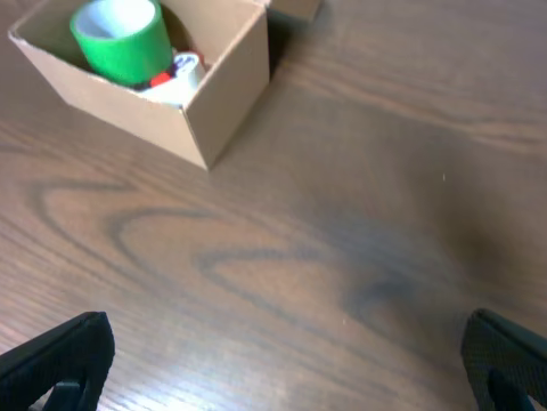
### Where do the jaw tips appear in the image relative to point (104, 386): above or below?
The jaw tips appear above point (104, 386) in the image.

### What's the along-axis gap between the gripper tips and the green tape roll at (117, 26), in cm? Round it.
The green tape roll at (117, 26) is 34 cm ahead.

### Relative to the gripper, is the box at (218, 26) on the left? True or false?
True

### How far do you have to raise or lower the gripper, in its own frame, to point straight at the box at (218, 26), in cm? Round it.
The gripper's vertical error to the box at (218, 26), expressed in its own frame, is 8 cm up.

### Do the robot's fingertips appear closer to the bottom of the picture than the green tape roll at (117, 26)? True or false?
True.

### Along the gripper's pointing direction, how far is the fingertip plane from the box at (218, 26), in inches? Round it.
15 in along the approach axis.

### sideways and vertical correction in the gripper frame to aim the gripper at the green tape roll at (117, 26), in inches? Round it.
To center the green tape roll at (117, 26) on the tool axis, the gripper moves 7 in left and 3 in up.

